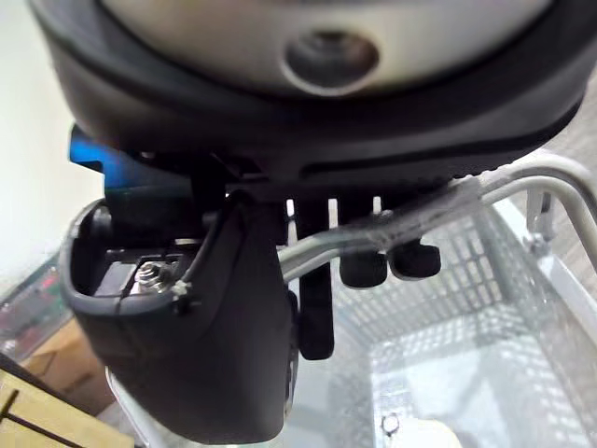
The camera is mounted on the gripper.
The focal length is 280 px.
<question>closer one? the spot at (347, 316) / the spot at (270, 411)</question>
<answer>The spot at (270, 411).</answer>
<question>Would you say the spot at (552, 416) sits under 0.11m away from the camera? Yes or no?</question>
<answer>No.</answer>
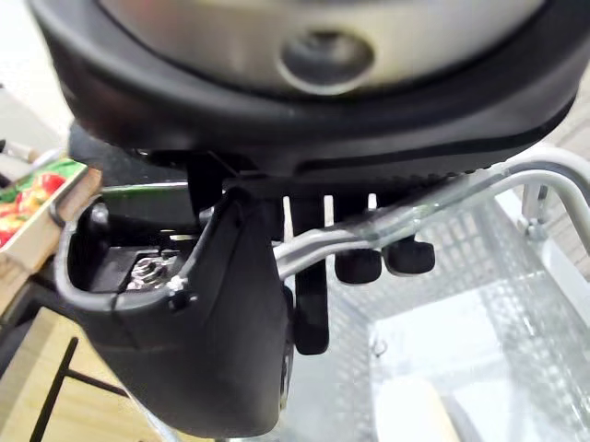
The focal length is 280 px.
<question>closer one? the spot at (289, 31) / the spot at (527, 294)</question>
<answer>The spot at (289, 31).</answer>
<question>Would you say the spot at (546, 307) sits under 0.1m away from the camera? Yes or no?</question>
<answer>No.</answer>
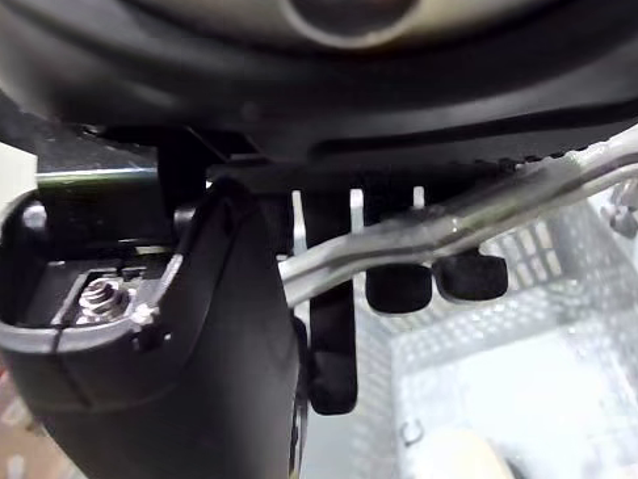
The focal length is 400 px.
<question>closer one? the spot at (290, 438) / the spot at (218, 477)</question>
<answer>The spot at (218, 477).</answer>
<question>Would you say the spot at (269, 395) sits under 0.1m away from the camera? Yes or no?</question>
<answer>Yes.</answer>
